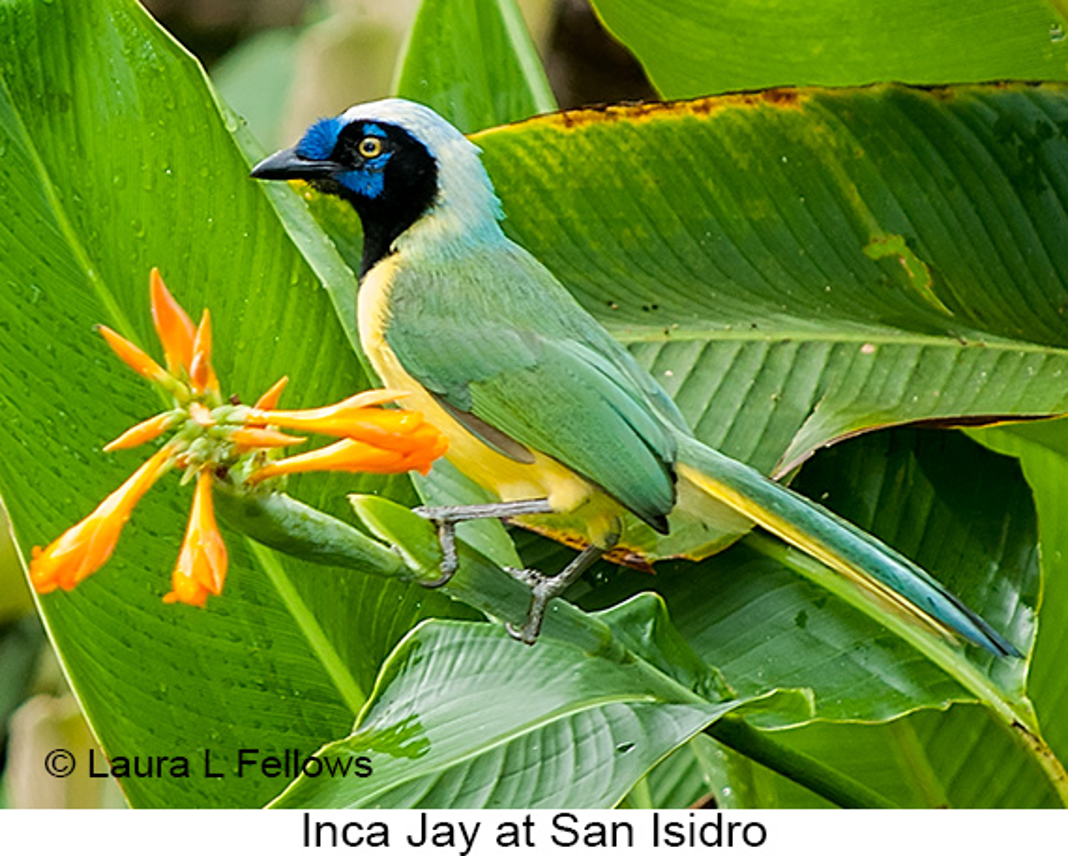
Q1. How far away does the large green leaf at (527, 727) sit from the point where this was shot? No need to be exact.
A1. Around 24 in.

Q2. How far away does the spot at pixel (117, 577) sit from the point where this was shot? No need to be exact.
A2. Around 27 in.

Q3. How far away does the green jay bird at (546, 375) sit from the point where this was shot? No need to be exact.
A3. Around 25 in.

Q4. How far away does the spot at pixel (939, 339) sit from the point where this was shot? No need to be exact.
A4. Around 27 in.

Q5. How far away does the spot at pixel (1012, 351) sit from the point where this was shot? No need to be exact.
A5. Around 27 in.

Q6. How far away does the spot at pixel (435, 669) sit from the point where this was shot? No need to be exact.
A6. Around 24 in.

